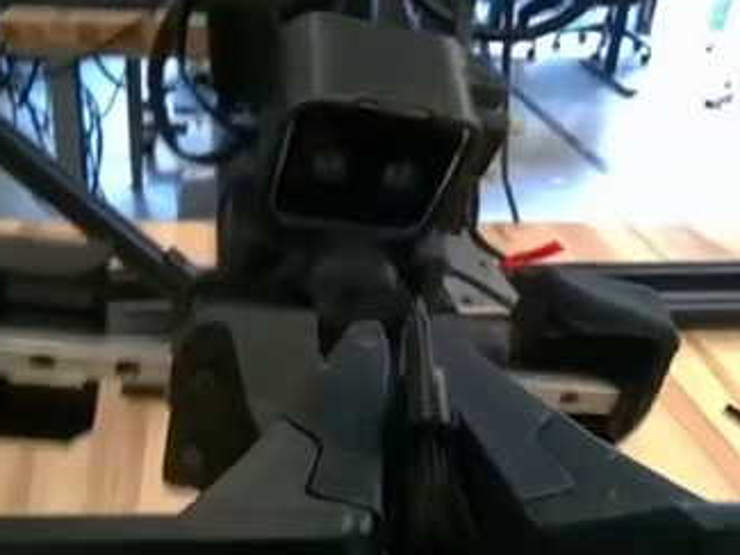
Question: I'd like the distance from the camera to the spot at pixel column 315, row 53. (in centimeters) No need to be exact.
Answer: 17 centimeters.

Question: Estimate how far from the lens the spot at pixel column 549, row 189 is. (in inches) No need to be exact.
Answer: 115 inches.

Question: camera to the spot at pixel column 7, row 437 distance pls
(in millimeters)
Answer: 192 millimeters.

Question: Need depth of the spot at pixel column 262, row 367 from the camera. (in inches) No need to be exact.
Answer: 6 inches.

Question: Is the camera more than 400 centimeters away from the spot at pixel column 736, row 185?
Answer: No.

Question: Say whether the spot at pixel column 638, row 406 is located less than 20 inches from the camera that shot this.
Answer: Yes.

